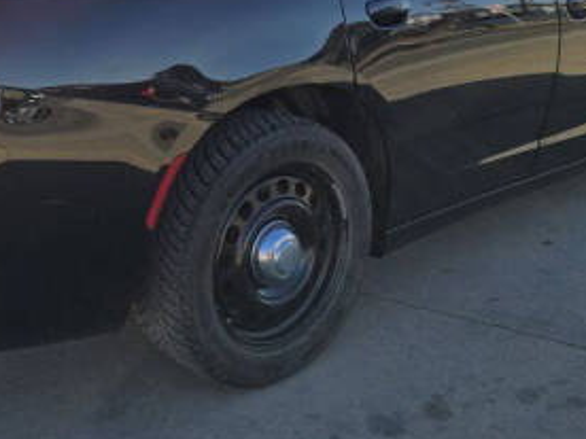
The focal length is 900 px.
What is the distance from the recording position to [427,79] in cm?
277

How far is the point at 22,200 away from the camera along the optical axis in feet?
6.29

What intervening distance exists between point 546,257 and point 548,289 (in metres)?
0.30

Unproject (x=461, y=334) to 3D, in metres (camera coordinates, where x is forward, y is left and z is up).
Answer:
(2.93, -0.53, -0.36)

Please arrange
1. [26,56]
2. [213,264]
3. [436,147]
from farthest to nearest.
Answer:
[436,147], [213,264], [26,56]

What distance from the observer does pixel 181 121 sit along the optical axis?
6.98ft

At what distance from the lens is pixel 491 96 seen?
9.96 feet

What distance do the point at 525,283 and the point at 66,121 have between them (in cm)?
194

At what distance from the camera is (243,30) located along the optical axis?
223cm

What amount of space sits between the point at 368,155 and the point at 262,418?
834mm

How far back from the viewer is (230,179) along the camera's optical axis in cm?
225

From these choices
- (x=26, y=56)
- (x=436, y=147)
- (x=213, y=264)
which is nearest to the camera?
(x=26, y=56)

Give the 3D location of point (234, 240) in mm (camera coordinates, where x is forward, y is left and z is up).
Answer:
(2425, 158, -55)

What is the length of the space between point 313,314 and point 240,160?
636 millimetres

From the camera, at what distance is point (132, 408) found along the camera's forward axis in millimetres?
2509

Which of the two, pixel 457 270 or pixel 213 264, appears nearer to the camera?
pixel 213 264

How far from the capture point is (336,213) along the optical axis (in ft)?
8.78

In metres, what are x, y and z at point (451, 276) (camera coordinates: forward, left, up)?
(3.36, -0.57, -0.20)

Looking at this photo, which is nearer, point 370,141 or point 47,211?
point 47,211

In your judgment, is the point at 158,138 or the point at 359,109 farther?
the point at 359,109

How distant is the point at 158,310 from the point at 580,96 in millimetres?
1974

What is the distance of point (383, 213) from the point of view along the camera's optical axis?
284 centimetres

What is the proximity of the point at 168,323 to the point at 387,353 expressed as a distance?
2.59ft
